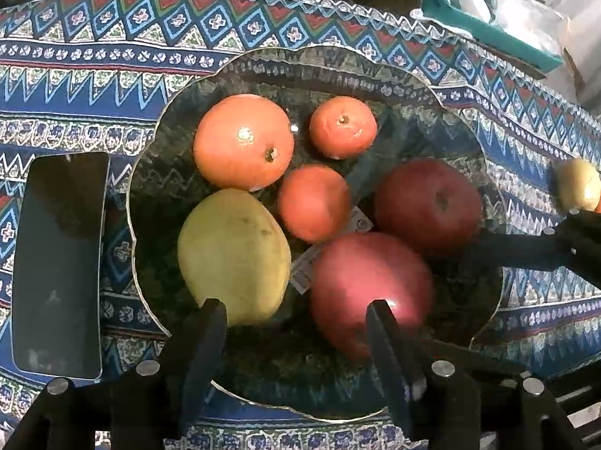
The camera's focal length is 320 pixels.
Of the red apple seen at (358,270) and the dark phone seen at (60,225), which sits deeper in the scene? the dark phone
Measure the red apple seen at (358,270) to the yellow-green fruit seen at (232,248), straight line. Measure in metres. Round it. 0.06 metres
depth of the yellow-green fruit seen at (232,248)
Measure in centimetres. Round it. 15 centimetres
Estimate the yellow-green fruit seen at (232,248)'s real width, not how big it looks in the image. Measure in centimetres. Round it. 6 centimetres
